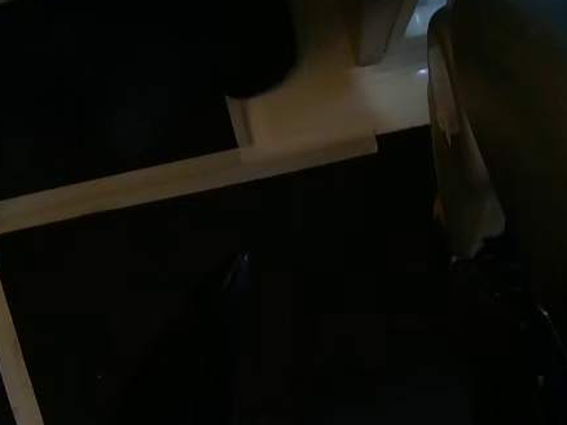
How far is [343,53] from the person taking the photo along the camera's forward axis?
0.481 m

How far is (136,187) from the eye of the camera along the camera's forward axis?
522 mm

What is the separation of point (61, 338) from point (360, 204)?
0.337 metres

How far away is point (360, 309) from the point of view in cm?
50.5

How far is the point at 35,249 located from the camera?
0.545 metres

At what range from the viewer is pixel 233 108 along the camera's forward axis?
50.0 cm

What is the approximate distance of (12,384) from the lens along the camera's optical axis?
1.869ft

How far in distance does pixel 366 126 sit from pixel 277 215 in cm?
11.9

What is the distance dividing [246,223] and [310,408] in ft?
0.643

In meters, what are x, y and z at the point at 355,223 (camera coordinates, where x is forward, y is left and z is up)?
(0.496, -0.068, -0.010)

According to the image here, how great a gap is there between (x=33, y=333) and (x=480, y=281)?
22.23 inches

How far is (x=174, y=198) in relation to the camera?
0.518m

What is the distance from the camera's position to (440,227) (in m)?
0.484

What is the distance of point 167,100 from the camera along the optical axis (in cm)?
50.8

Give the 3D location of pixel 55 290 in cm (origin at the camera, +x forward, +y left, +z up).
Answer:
(54.8, 23.3, -8.0)

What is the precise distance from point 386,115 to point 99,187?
28.8cm

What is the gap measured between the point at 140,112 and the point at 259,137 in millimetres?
119

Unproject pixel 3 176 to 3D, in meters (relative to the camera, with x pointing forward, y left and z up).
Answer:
(0.541, 0.282, 0.036)
